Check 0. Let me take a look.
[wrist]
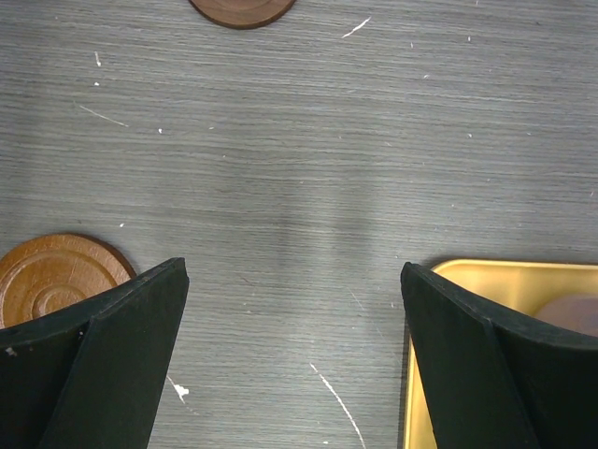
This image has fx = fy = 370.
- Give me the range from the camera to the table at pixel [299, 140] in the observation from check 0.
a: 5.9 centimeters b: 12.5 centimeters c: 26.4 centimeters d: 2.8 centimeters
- c
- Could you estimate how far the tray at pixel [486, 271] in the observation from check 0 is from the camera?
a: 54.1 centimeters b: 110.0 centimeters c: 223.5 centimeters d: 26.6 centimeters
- d
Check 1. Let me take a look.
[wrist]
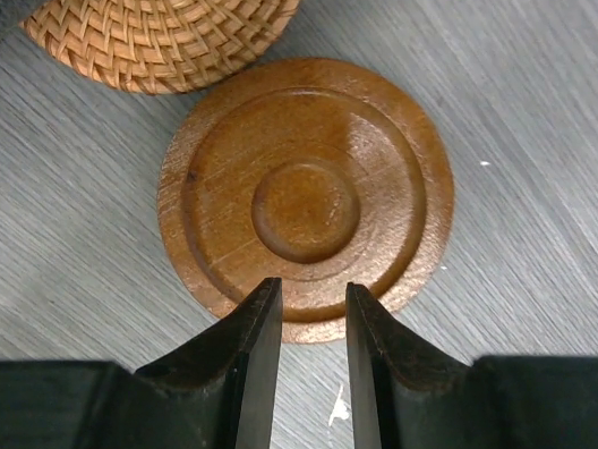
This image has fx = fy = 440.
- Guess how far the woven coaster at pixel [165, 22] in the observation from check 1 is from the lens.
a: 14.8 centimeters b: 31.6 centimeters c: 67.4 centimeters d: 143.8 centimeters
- a
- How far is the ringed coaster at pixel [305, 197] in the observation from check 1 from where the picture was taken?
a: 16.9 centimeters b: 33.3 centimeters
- a
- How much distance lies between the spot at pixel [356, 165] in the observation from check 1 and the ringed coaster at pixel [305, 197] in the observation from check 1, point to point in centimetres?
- 2.3 centimeters
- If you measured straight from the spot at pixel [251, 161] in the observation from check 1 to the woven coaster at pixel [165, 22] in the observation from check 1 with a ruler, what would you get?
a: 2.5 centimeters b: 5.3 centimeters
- b
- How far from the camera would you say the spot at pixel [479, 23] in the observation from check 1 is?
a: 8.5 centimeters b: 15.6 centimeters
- b
